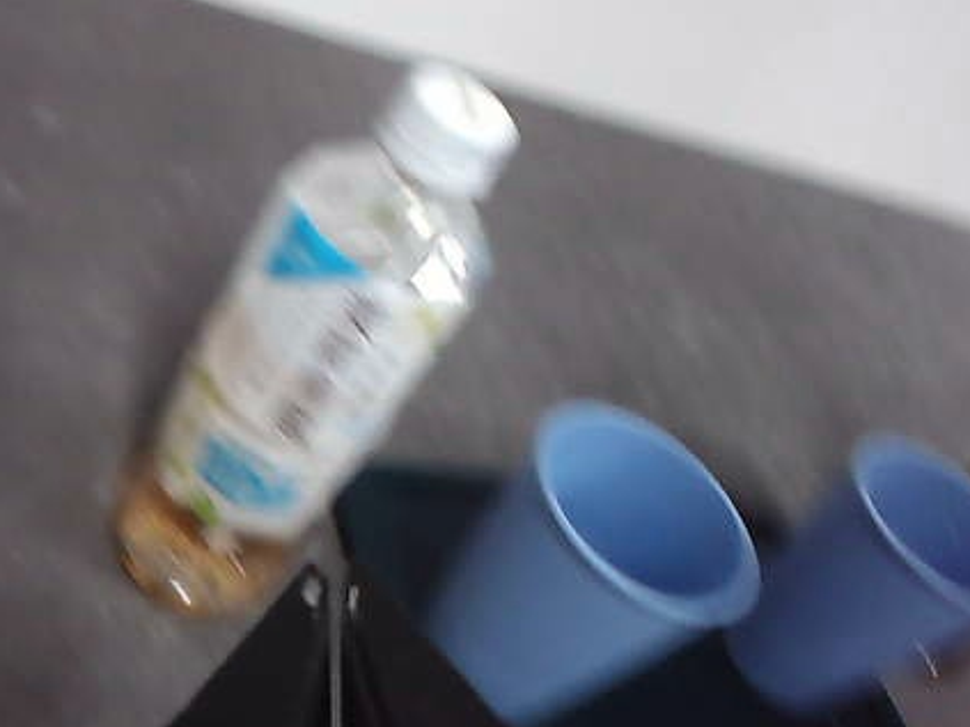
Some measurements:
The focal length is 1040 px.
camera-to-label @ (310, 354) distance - 28.9 centimeters
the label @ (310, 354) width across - 6.4 centimeters
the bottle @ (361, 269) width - 6.1 centimeters
